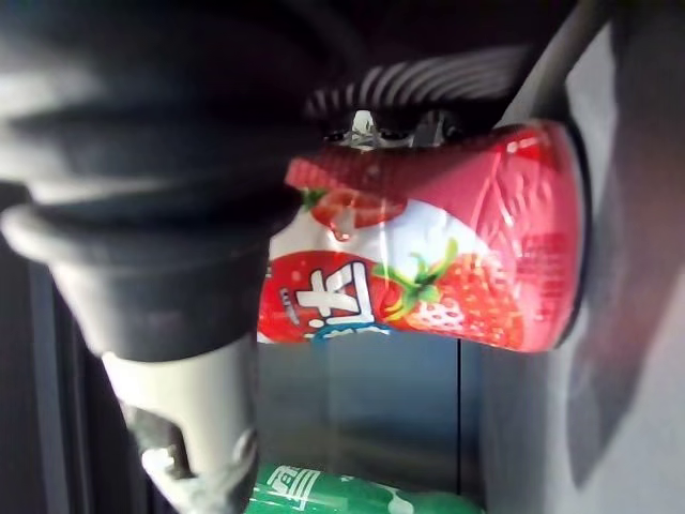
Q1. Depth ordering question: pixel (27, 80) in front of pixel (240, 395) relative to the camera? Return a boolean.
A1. true

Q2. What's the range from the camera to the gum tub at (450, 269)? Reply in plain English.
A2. The photo places the gum tub at (450, 269) at a depth of 8.0 cm.

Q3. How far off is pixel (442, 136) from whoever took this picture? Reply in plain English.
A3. From the viewpoint of this photo, pixel (442, 136) is 9.4 cm away.

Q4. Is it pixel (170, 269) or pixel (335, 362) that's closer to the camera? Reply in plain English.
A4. When pixel (170, 269) and pixel (335, 362) are compared by distance to the camera, the closer is pixel (170, 269).

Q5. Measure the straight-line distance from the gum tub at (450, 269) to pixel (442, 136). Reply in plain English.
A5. The 3D distance between the gum tub at (450, 269) and pixel (442, 136) comes to 4.1 cm.

